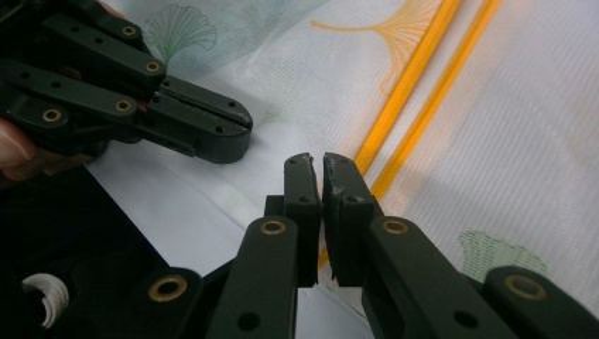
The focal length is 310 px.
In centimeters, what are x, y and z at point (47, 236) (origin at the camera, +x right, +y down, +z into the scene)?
(-21.4, 5.7, 25.9)

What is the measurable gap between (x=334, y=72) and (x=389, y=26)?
0.029 metres

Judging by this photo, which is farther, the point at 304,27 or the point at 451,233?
the point at 304,27

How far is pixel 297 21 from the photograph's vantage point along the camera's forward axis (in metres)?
0.149

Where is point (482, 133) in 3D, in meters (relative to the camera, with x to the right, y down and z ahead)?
(0.060, -0.012, 0.099)

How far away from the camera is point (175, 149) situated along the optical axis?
0.401 feet

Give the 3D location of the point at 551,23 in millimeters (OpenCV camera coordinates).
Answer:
(83, -48, 100)

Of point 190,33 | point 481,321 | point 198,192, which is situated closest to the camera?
point 481,321

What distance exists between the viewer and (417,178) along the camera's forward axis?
104mm

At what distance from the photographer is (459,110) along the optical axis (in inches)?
4.11

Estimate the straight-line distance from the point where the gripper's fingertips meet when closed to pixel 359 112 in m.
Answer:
0.034

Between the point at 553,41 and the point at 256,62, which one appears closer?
the point at 553,41

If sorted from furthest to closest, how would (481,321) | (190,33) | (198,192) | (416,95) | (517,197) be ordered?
1. (190,33)
2. (198,192)
3. (416,95)
4. (517,197)
5. (481,321)

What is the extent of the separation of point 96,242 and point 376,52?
0.261 m

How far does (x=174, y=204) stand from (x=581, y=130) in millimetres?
158

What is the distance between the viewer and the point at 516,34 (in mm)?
104

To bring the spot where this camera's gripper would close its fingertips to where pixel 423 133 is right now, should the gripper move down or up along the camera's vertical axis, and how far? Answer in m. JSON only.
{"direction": "up", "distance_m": 0.019}

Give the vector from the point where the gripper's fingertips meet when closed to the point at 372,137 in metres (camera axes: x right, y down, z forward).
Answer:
(0.019, -0.018, 0.002)

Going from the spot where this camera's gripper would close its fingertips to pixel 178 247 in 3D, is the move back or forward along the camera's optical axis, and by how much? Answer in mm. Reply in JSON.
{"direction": "forward", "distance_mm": 28}

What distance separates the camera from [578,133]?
3.47 inches

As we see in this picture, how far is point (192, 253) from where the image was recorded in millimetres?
135

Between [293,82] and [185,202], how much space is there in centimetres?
7.6

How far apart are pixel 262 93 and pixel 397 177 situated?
0.075 meters

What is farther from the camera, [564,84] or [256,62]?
[256,62]

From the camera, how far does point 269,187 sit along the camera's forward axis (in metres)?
0.129

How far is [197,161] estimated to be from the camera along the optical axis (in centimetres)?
15.0

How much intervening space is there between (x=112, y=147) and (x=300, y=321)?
0.154 m
